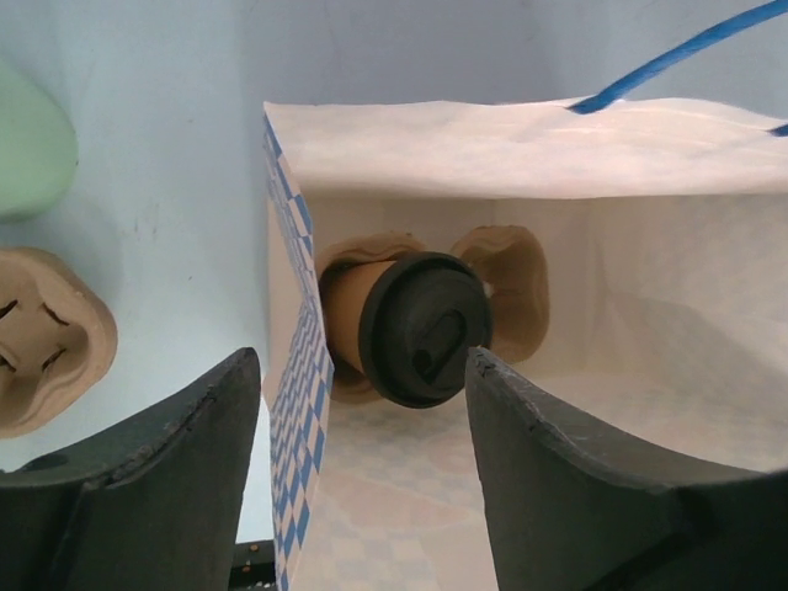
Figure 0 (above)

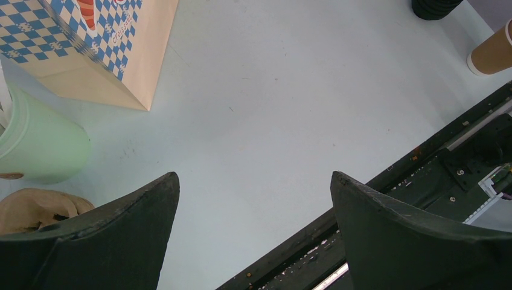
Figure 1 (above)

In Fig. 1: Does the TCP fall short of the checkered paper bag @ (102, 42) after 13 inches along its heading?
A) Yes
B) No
B
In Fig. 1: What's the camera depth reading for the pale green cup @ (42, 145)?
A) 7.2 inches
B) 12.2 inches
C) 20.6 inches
B
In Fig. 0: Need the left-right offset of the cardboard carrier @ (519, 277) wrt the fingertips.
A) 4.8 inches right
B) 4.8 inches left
A
